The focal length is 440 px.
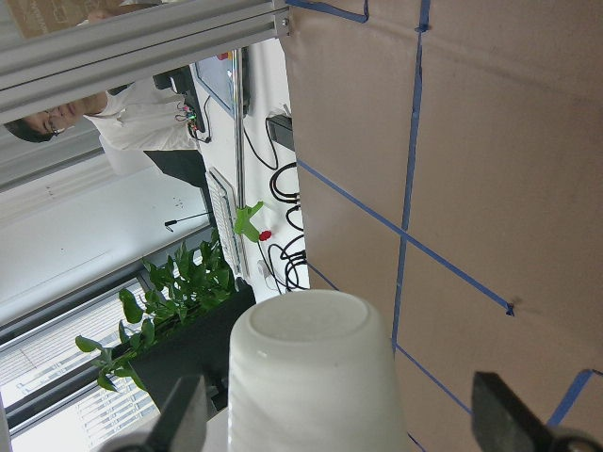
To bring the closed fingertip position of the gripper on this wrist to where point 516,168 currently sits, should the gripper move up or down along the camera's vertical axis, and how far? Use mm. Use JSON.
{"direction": "up", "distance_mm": 108}

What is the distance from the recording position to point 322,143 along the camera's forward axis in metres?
0.625

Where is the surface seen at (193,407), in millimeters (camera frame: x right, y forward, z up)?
(-33, 130, -54)

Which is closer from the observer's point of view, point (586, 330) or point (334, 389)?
point (334, 389)

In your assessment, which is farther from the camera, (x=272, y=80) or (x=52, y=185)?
(x=52, y=185)

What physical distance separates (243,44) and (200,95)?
0.676 metres

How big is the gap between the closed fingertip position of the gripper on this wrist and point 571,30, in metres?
0.292

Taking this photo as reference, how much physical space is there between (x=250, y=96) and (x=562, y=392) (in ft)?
2.440

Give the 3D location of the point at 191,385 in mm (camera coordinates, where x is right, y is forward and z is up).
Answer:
(-35, 137, -50)

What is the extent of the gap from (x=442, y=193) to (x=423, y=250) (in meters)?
0.096

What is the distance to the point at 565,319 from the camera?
41.4 cm

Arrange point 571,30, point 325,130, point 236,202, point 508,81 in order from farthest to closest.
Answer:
1. point 236,202
2. point 325,130
3. point 508,81
4. point 571,30

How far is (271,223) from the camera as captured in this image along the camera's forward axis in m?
1.155

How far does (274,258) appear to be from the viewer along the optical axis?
1.252 metres

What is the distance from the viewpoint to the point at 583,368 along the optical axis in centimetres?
42.2

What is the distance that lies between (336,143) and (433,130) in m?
0.177

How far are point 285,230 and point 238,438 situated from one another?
0.939 metres

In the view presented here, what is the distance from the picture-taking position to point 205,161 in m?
1.385

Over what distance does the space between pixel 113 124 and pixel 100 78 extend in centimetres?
117.3

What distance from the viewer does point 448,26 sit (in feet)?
1.231

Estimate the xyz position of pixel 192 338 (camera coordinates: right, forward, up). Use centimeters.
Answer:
(-25.6, 101.3, -26.0)

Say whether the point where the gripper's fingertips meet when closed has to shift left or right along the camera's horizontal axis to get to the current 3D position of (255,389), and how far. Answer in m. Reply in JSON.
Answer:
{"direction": "left", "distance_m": 0.028}

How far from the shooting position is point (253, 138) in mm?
995

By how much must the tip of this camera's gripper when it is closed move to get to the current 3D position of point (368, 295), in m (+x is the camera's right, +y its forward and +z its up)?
(0.095, 0.556, -0.056)

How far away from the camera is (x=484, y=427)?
134 millimetres

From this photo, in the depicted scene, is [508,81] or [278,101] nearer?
[508,81]

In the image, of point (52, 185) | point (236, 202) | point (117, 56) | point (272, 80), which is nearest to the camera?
point (117, 56)
